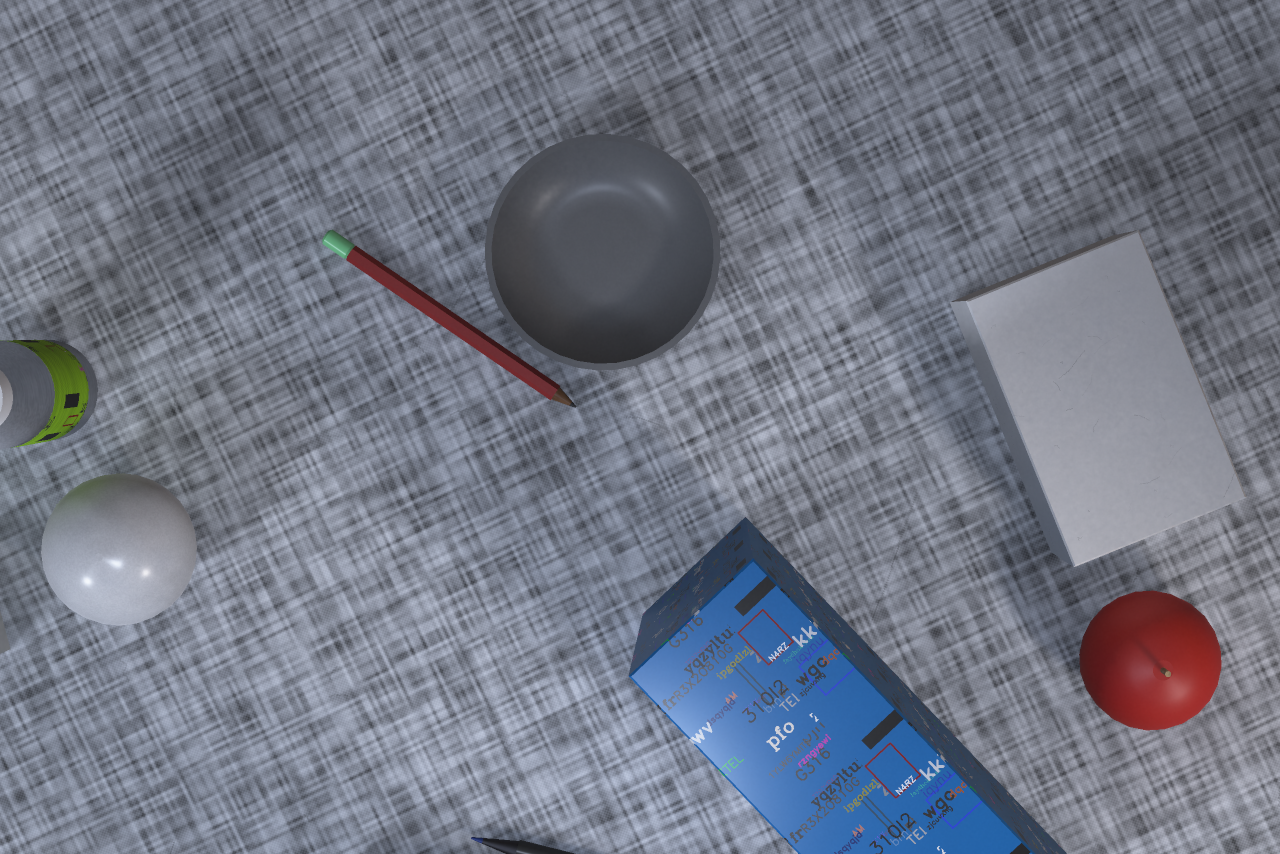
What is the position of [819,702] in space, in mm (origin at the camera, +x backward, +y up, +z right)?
(-817, -102, 67)

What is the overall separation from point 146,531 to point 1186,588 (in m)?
0.460

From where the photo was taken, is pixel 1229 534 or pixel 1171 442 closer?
pixel 1171 442

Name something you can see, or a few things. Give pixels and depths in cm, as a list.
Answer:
- ball (119, 549): 93.6 cm
- box (1098, 399): 92.3 cm

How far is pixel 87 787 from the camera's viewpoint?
1.008 meters

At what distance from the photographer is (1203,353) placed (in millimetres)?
983

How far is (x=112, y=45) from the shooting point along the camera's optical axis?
99.2 cm

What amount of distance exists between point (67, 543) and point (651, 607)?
0.840ft

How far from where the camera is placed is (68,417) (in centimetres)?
96.3

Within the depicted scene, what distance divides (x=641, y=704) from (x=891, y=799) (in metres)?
0.203

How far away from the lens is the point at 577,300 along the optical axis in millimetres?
987

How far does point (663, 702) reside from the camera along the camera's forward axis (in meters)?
0.819

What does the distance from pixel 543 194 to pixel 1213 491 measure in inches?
12.50

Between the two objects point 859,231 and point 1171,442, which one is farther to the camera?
point 859,231

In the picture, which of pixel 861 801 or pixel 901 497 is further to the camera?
pixel 901 497

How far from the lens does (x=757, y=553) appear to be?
858 millimetres

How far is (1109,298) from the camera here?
92.1cm

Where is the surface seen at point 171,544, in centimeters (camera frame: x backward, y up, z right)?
(-94.9, -5.1, -20.2)
